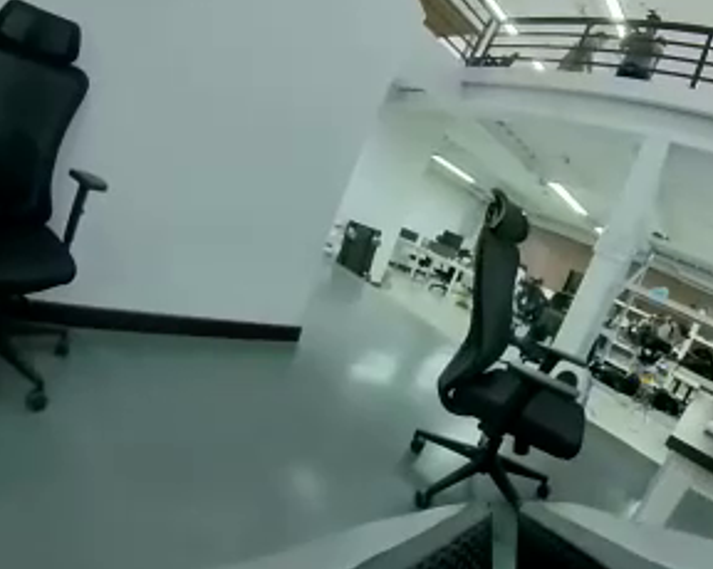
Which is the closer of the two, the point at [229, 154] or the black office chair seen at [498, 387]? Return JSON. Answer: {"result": "black office chair seen at [498, 387]"}
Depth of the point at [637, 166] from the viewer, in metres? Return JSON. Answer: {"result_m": 2.298}
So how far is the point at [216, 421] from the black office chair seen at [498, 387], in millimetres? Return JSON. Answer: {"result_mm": 1067}
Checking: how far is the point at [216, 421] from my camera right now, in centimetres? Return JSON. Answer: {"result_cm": 139.4}
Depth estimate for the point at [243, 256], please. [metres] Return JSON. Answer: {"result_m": 1.992}
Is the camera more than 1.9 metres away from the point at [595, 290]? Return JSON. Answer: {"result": true}
